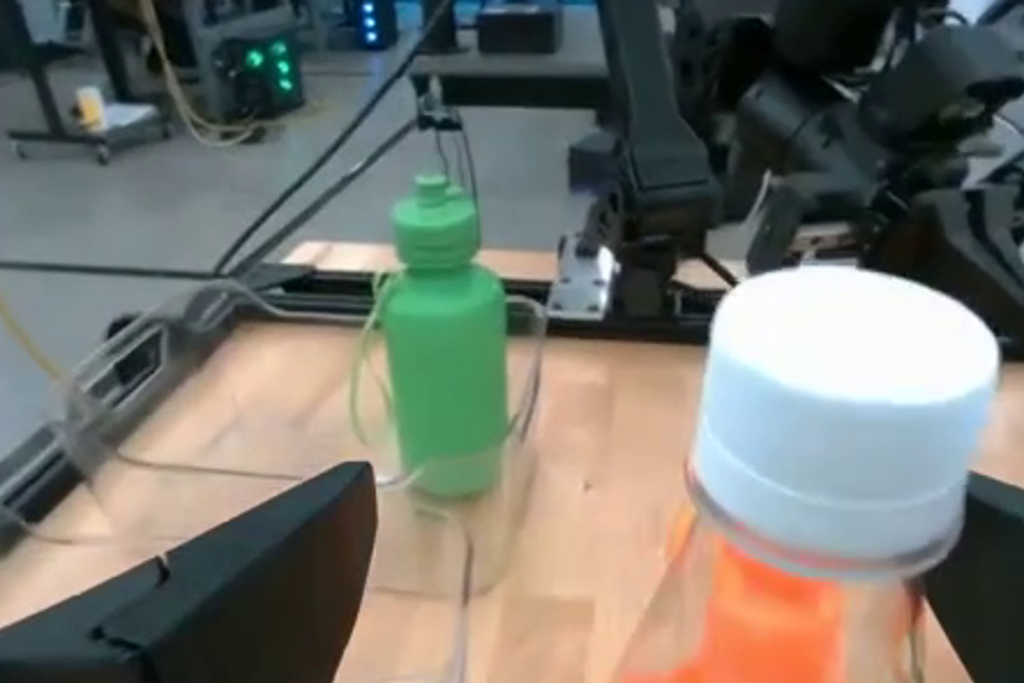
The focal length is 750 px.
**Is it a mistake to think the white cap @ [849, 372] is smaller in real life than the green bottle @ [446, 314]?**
No

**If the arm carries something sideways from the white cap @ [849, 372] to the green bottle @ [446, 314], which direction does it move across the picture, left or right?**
Left

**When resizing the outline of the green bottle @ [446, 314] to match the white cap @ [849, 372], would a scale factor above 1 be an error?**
Yes

